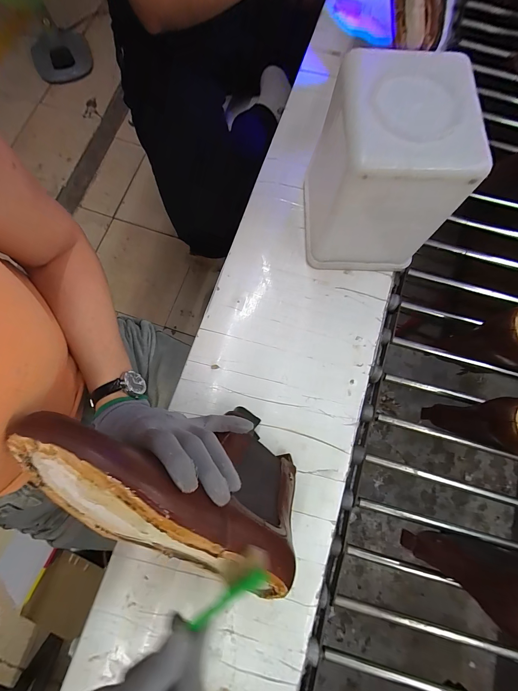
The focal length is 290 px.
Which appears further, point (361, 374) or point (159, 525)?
point (361, 374)

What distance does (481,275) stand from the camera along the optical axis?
0.54 m

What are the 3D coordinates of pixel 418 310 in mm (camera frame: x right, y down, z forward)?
(247, -53, 469)

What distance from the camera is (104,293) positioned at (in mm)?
316

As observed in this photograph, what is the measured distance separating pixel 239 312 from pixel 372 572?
19.76 inches

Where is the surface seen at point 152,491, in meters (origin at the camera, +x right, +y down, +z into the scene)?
(-0.066, 0.091, 0.175)

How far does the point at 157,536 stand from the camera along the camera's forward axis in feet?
0.61

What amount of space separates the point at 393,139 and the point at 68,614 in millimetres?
1160

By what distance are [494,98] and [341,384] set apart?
72.2cm

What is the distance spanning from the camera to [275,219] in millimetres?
453

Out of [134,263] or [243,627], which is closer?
[243,627]

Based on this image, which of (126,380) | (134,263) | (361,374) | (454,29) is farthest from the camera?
(134,263)

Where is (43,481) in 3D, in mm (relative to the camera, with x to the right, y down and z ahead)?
(-146, 93, 188)

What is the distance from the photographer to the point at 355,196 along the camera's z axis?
320 mm

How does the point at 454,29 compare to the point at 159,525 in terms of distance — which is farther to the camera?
the point at 454,29

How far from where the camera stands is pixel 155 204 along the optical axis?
1321mm

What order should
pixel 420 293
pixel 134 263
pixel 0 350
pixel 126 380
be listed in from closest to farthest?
pixel 0 350 < pixel 126 380 < pixel 420 293 < pixel 134 263

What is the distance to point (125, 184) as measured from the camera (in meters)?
1.37

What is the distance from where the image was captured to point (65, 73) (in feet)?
5.02

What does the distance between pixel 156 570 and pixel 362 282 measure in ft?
1.44

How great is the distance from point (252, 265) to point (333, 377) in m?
0.19

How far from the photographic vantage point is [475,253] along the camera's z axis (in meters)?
0.51

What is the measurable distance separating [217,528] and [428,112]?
409 millimetres
